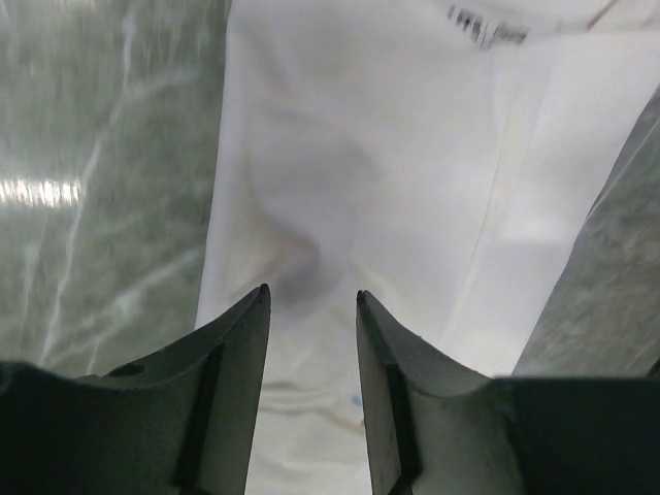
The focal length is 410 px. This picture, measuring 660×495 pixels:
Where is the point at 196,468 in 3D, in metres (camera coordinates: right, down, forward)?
(-0.024, 0.039, 0.072)

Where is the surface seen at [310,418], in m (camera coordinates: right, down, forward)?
(-0.012, 0.112, 0.268)

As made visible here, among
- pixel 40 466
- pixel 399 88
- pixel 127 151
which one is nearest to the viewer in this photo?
pixel 40 466

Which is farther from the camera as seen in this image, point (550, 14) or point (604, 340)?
point (604, 340)

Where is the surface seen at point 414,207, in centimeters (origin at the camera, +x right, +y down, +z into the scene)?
(4.7, -2.3, 22.1)

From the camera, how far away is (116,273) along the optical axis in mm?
180

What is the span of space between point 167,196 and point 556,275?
0.913 ft

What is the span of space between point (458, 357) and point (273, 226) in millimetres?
188

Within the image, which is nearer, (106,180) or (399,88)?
(106,180)

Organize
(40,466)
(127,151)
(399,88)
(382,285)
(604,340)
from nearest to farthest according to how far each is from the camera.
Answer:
(40,466) → (127,151) → (399,88) → (382,285) → (604,340)

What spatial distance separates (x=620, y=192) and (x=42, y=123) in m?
0.34

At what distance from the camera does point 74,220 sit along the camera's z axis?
0.16m

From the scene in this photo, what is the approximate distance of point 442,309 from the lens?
0.27 m

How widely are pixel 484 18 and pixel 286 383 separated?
0.722ft

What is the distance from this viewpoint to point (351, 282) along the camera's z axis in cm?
22.3

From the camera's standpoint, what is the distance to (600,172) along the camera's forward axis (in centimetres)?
27.0

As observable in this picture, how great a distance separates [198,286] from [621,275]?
0.34 metres

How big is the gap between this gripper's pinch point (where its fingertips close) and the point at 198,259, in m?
0.07

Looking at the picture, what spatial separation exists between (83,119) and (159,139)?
2.7 cm

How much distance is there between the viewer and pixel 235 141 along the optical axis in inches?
6.79

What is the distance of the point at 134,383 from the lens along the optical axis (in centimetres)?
6.2

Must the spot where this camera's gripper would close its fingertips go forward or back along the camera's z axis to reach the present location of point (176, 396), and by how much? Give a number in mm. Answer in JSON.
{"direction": "back", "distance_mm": 87}

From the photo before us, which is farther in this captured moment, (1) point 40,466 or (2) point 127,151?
(2) point 127,151

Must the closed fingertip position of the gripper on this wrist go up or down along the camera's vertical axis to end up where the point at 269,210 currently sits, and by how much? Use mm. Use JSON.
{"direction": "up", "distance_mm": 36}

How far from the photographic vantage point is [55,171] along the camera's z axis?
0.15 metres

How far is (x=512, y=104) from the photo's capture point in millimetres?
218

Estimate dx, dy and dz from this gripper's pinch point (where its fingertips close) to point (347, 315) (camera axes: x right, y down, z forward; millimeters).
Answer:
(17, 20, 84)
